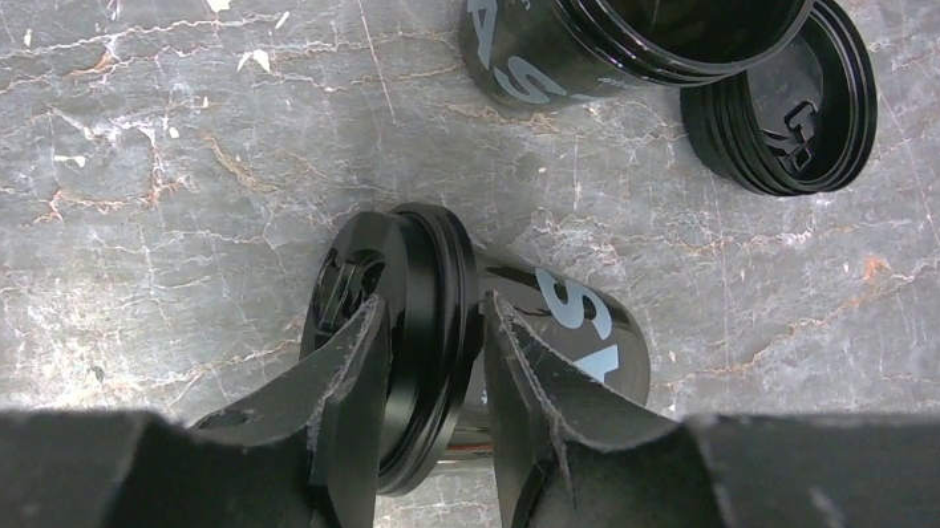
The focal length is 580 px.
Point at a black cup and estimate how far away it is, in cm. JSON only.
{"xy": [579, 51], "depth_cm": 15.9}
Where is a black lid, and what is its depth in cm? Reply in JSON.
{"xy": [778, 124], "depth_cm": 25.9}
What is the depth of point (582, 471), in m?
0.050
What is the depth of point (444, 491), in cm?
23.4
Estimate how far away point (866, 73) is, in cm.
27.2
